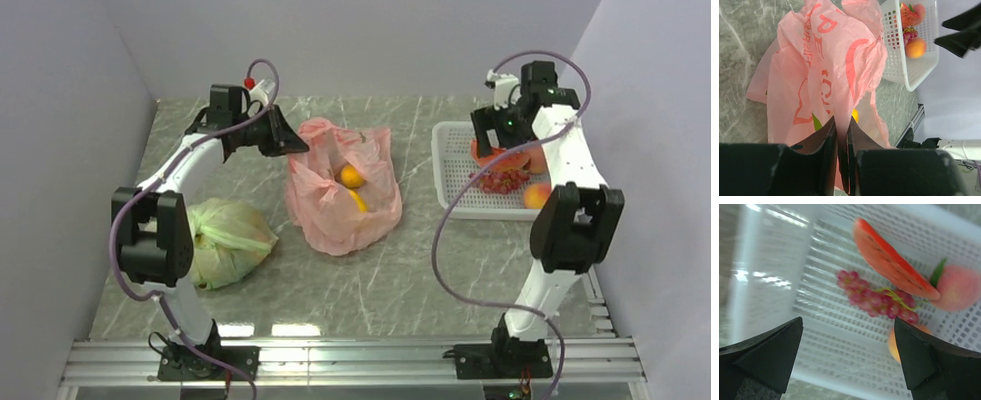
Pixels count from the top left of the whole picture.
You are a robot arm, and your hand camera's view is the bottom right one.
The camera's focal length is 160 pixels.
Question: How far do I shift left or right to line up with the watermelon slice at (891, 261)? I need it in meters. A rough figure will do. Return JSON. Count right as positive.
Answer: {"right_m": 0.06}

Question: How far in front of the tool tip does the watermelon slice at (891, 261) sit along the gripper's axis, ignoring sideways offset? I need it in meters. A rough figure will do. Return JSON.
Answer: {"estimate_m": 0.10}

